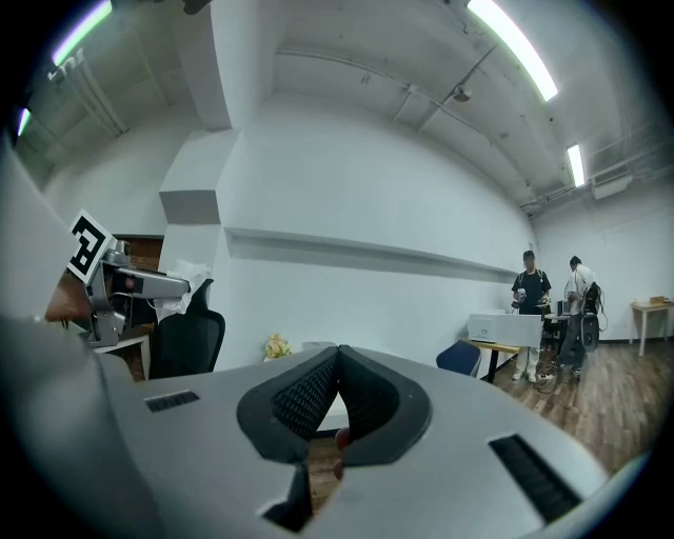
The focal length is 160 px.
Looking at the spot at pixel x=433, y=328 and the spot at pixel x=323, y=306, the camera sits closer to the spot at pixel x=323, y=306.
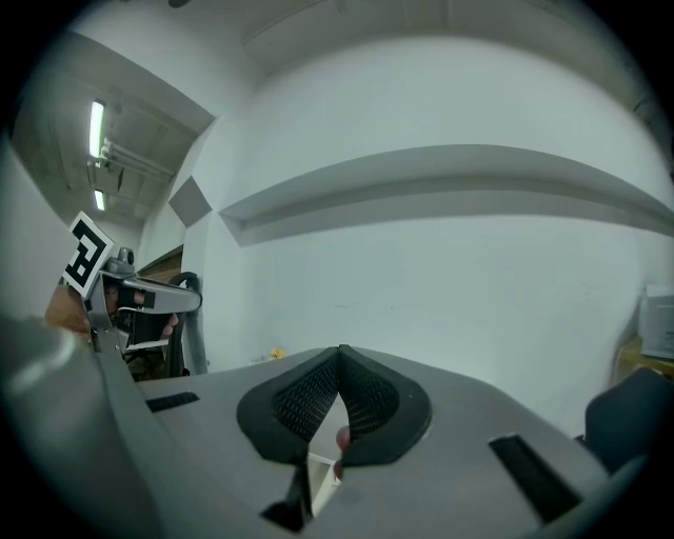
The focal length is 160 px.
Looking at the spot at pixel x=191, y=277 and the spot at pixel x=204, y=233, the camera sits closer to the spot at pixel x=191, y=277.
